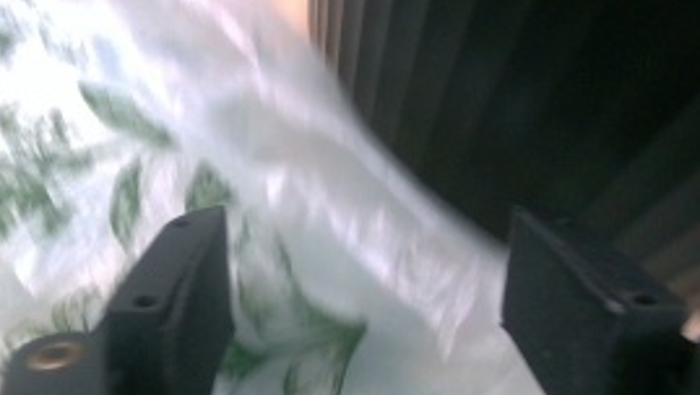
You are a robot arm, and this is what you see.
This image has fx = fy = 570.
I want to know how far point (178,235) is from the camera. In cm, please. Around 8.4 cm
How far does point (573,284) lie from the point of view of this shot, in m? Around 0.081 m
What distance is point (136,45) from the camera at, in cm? Around 14.5 cm
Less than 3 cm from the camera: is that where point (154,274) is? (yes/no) No
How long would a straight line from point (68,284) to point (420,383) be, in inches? Around 3.1 in
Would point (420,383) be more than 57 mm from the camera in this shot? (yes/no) Yes
